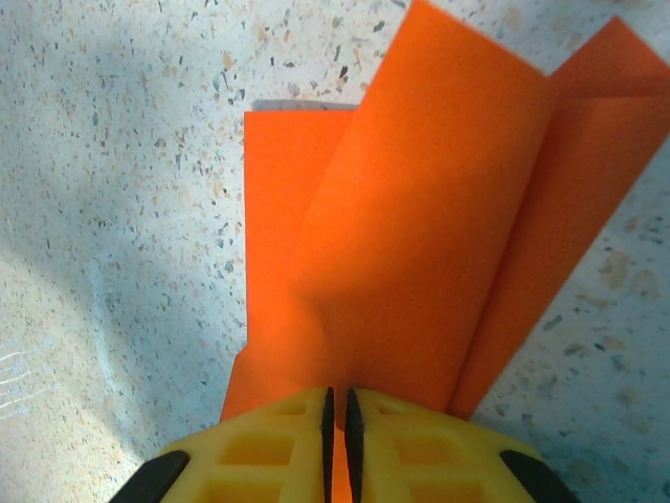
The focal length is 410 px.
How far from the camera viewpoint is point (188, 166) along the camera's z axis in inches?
4.63

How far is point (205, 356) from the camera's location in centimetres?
12.9

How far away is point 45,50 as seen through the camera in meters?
0.165

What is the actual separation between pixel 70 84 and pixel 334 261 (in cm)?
14.2

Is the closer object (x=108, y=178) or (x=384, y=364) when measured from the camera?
(x=384, y=364)

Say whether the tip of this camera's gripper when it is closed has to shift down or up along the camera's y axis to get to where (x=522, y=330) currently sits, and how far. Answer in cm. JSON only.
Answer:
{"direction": "up", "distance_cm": 2.2}

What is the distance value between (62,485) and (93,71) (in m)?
0.255

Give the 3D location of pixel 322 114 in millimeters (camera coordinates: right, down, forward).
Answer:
(-3, -29, 84)

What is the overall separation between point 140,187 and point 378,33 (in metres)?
0.097

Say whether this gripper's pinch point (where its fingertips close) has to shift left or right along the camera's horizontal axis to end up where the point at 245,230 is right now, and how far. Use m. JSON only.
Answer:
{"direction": "left", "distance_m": 0.025}

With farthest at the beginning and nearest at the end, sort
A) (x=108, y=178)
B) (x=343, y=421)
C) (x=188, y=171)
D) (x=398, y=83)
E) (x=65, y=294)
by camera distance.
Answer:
(x=65, y=294) > (x=108, y=178) > (x=188, y=171) > (x=343, y=421) > (x=398, y=83)

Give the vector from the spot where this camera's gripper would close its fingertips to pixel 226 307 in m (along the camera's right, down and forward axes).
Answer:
(-0.033, -0.020, 0.025)

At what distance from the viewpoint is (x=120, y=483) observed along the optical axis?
0.194 m

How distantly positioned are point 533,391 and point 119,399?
173mm

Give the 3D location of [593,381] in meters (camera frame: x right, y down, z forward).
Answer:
(0.040, 0.020, 0.063)

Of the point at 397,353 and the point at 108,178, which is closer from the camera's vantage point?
the point at 397,353

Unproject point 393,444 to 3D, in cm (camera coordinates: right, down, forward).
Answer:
(0.9, 3.0, 6.5)

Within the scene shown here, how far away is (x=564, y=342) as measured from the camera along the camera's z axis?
0.065 m

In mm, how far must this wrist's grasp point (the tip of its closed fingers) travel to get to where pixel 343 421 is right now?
4

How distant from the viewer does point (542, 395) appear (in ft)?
0.223

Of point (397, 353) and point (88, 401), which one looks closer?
point (397, 353)

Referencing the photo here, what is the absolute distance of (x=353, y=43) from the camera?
0.079 m

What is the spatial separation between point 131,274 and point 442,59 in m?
0.132

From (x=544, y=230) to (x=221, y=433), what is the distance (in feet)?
0.203

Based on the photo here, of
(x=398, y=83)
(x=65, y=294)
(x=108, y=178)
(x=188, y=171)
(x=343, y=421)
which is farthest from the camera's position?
(x=65, y=294)

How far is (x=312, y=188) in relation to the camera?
8.8 cm

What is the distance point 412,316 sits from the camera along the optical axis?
0.076 meters
